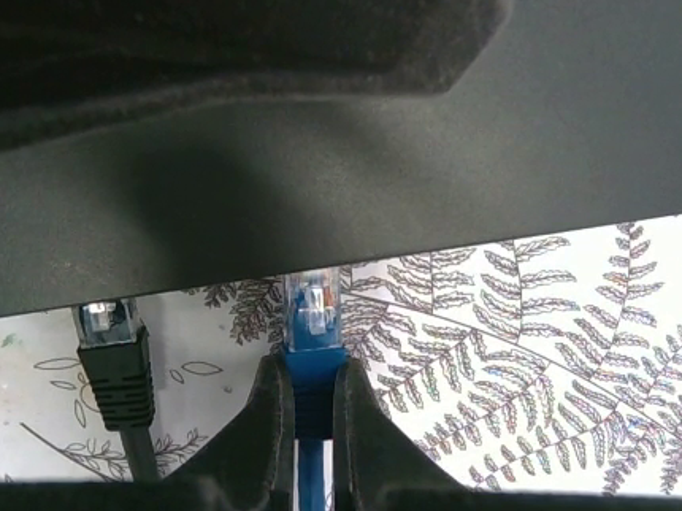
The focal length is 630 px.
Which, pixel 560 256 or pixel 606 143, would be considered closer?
pixel 606 143

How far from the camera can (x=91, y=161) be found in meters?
0.108

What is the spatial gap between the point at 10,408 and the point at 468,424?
0.115m

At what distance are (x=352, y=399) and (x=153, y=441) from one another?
65 millimetres

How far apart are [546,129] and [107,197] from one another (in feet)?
0.270

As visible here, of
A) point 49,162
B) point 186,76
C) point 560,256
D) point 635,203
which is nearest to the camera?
point 186,76

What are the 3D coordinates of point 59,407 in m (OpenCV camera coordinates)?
(-0.067, 0.036, 0.145)

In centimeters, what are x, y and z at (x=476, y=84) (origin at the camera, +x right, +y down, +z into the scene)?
(2.5, -3.1, 11.6)

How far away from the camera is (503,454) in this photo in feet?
0.550

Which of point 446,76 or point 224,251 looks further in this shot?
point 224,251

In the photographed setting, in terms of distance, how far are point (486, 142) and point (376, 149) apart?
2.1 centimetres

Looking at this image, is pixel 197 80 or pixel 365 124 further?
pixel 365 124

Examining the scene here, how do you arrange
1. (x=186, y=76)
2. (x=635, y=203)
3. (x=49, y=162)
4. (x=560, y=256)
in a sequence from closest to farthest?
(x=186, y=76)
(x=49, y=162)
(x=635, y=203)
(x=560, y=256)

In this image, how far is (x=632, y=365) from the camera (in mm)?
167

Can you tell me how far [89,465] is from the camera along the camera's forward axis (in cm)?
15.0

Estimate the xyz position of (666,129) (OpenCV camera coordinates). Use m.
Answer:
(0.063, -0.024, 0.124)

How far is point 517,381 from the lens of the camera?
163 millimetres

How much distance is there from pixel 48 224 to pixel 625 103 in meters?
0.109

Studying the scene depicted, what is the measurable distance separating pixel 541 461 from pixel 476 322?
0.156ft

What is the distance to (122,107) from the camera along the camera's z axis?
0.155 ft

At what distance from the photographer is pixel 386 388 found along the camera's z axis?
0.515 ft

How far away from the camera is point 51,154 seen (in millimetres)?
107

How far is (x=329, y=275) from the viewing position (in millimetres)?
129
